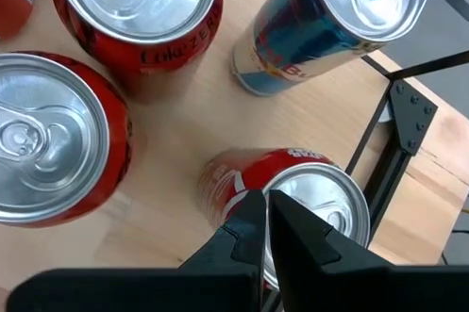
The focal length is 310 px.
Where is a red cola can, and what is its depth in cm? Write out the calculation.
Position in the image: (36, 145)
Opposite edges: (37, 52), (37, 226)
Size in pixels = 226 − 52 = 174 px
True size ≈ 5.8 cm
Depth = focal length × true size / size in pixels = 310 × 5.8 / 174 = 10.3 cm
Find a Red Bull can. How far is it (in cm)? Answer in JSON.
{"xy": [322, 24], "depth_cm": 12.0}
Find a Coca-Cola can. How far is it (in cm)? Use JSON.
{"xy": [296, 171], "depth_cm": 12.4}
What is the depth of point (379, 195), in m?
0.31
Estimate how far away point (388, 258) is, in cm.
33.3
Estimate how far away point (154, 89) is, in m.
0.17
